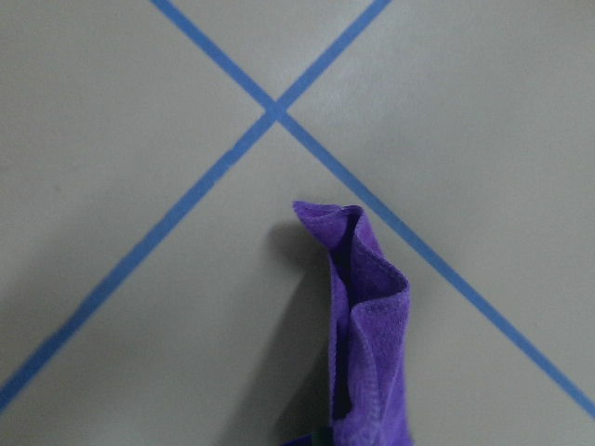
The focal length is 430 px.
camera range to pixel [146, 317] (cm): 27
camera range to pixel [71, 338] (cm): 26
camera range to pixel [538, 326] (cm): 34
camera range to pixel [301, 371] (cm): 29
